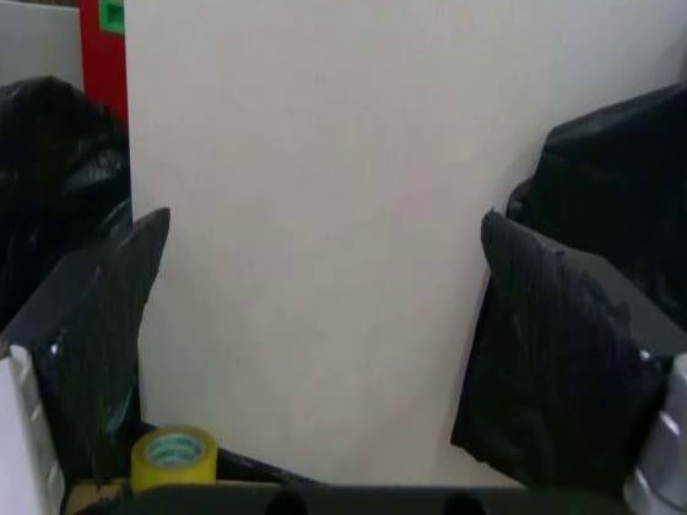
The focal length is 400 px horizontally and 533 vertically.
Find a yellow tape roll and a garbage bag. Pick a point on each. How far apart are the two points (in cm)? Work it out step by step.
Yellow tape roll: pixel (173, 454), depth: about 58.2 cm
Garbage bag: pixel (17, 180), depth: about 45.1 cm
Difference across the image: about 32.2 cm
Depth difference = 58.2 - 45.1 = 13.1 cm
Distance = sqrt(difference across the image^2 + depth difference^2) = sqrt(32.2^2 + 13.1^2) = 34.8 cm
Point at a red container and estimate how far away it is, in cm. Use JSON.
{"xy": [104, 72], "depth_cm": 63.8}
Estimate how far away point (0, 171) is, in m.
0.43
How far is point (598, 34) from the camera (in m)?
0.38
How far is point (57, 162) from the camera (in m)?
0.50
